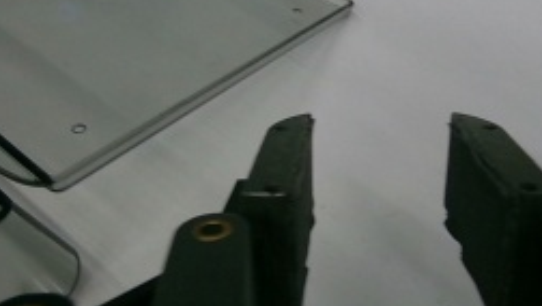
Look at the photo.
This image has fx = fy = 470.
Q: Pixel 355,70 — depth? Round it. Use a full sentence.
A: From where the picture was taken, pixel 355,70 is about 16 centimeters away.
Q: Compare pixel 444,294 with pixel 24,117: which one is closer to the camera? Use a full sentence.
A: In the depth comparison of pixel 444,294 and pixel 24,117, the closer one is pixel 444,294.
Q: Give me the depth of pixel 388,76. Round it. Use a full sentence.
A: Pixel 388,76 is at a depth of 16 centimeters.
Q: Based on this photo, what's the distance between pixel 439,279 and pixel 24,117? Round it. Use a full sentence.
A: Measured in 3D, the distance from pixel 439,279 to pixel 24,117 is 14 centimeters.
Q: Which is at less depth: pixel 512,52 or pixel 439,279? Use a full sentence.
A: The nearer to the camera, of pixel 512,52 and pixel 439,279, is pixel 439,279.
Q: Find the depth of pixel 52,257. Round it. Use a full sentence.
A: From the viewpoint of this photo, pixel 52,257 is 14 centimeters away.
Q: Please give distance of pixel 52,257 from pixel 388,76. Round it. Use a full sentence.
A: From pixel 52,257 to pixel 388,76 it is 12 centimeters.
